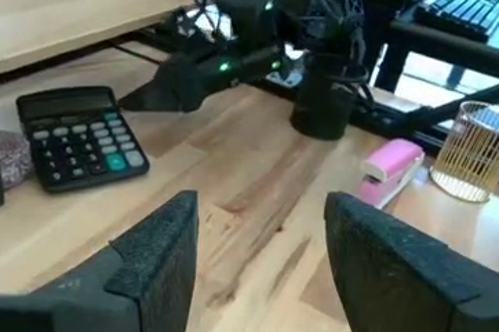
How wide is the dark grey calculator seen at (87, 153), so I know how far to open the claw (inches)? 4.4 inches
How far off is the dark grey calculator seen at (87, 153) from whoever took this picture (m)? 0.498 meters
